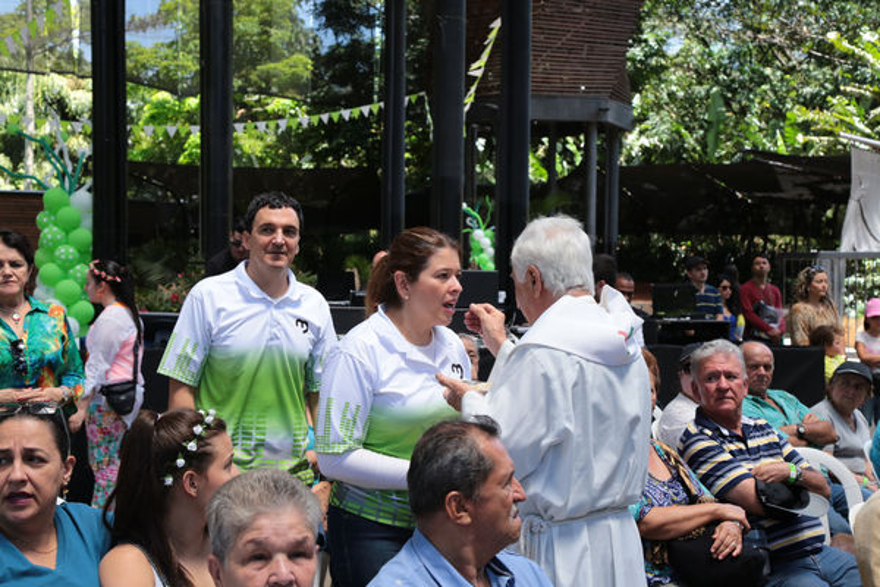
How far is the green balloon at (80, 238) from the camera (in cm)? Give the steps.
Edges: (80, 227), (80, 253)
Actual span ≈ 31.0 cm
Apparent span = 253 − 227 = 26 px
Focal length ≈ 1100 px
Distance from the camera = focal length × actual span ÷ apparent span = 1100 × 31.0 ÷ 26 = 1311.5 cm
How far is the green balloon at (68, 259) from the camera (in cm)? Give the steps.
Edges: (57, 246), (75, 265)
Actual span ≈ 28.6 cm
Apparent span = √((75 − 57)² + (265 − 246)²) = 26 px
Distance from the camera = focal length × actual span ÷ apparent span = 1100 × 28.6 ÷ 26 = 1210.0 cm
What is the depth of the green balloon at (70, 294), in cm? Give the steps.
Edges: (54, 292), (83, 292)
Actual span ≈ 30.2 cm
Apparent span = 83 − 54 = 29 px
Distance from the camera = focal length × actual span ÷ apparent span = 1100 × 30.2 ÷ 29 = 1145.5 cm
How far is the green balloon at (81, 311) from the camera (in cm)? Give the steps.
Edges: (67, 311), (94, 311)
Actual span ≈ 28.1 cm
Apparent span = 94 − 67 = 27 px
Distance from the camera = focal length × actual span ÷ apparent span = 1100 × 28.1 ÷ 27 = 1144.8 cm
